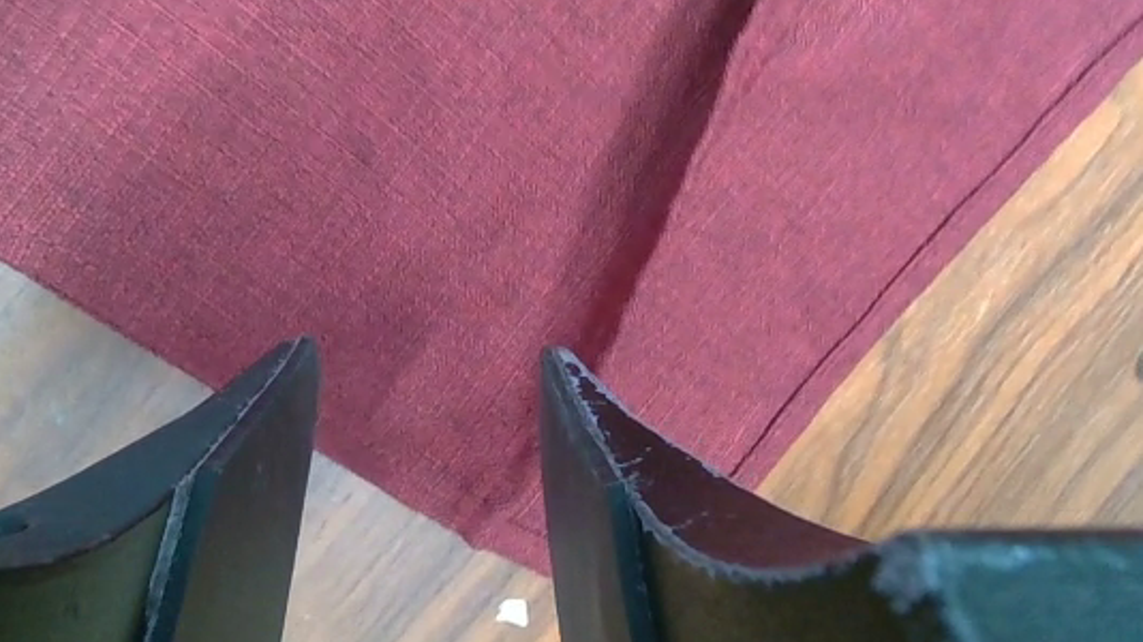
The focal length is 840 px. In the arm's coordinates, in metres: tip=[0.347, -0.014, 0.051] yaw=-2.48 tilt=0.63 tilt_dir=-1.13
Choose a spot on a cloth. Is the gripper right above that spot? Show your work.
Cloth: at (446, 43)
Spot straight below the gripper: (406, 300)
Offset right in the picture ≈ 0.010 m
Offset up in the picture ≈ 0.055 m
Picture right, in the arm's axes = (cos(yaw), sin(yaw)) = (cos(-2.48), sin(-2.48)) = (-0.789, -0.614)
Picture up, in the arm's axes = (-sin(yaw), cos(yaw)) = (0.614, -0.789)
Move = offset right * picture right + offset up * picture up = 0.010 * (-0.789, -0.614) + 0.055 * (0.614, -0.789) = (0.026, -0.050) m
Target = tip + move = (0.347, -0.014) + (0.026, -0.050) = (0.373, -0.064) m
Distance to move = sqrt(0.026^2 + (-0.050)^2) = 0.056 m
Lined up (within 0.02 m)? 0.056 >= 0.02, so no
